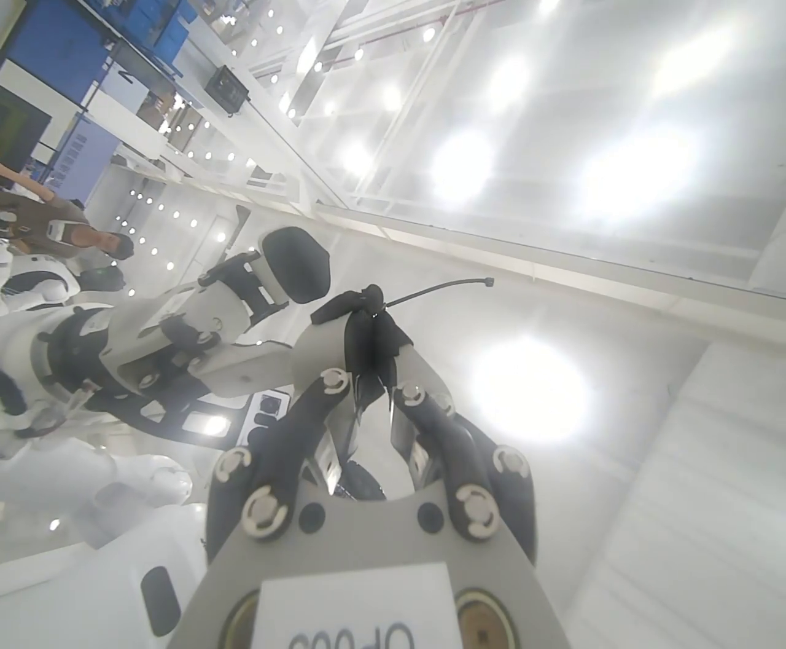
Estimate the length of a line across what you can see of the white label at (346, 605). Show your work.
Physical size ≈ 3.6 cm
Endpoints: (258, 605), (454, 605)
Size in pixels = 454 − 258 = 196 px
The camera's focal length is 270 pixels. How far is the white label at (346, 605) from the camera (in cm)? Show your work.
Depth = focal length × physical size ÷ size in pixels = 270 × 3.6 ÷ 196 = 5.0 cm
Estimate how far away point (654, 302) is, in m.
3.036
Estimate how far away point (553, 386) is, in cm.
351.8
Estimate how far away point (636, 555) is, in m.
2.917
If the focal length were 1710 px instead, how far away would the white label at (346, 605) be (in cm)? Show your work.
Depth = focal length × physical size ÷ size in pixels = 1710 × 3.6 ÷ 196 = 31.4 cm
